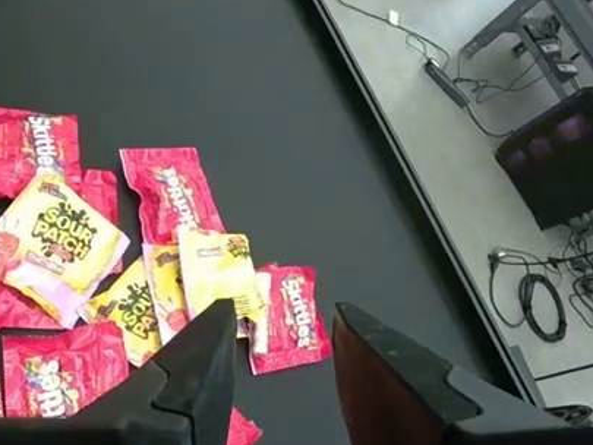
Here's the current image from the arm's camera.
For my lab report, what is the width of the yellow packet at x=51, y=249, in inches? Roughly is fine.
3in
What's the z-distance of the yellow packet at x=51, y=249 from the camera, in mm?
307mm
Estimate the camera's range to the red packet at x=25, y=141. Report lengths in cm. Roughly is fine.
35cm
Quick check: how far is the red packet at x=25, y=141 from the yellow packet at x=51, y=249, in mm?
94mm
